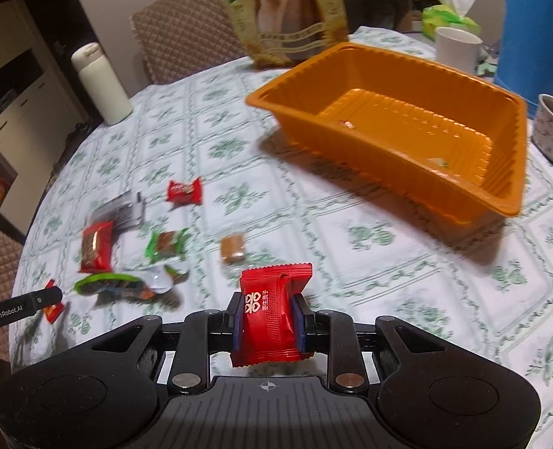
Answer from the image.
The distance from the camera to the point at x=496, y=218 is 0.206m.
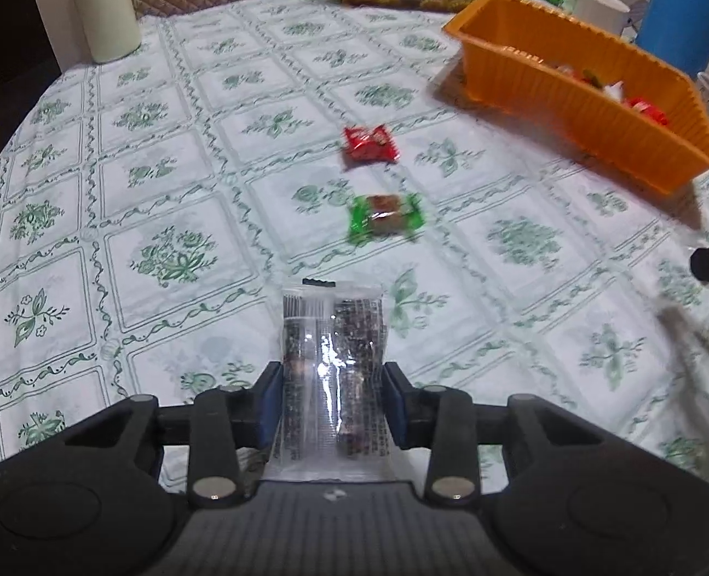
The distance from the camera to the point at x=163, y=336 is 0.200m.
